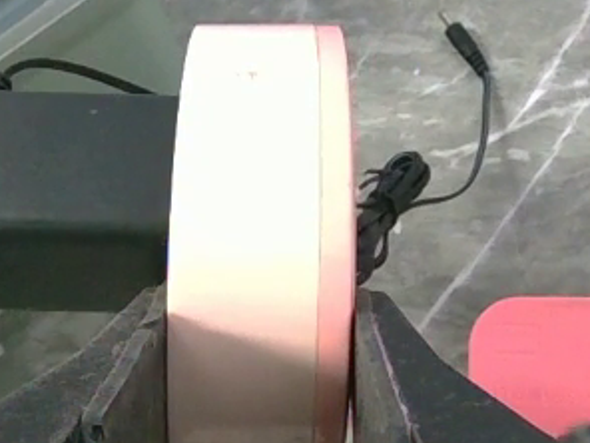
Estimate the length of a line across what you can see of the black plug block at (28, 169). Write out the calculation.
True size ≈ 3.8 cm
Edges: (24, 307), (31, 92)
Apparent size = √((31 - 24)² + (307 - 92)²) = 215 px
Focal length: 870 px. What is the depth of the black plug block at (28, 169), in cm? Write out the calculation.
Distance = focal length · true size / apparent size = 870 · 3.8 / 215 = 15.4 cm
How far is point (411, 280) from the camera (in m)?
0.323
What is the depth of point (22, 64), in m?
0.297
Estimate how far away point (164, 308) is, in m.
0.137
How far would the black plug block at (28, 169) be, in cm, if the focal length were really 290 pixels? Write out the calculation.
Distance = focal length · true size / apparent size = 290 · 3.8 / 215 = 5.1 cm
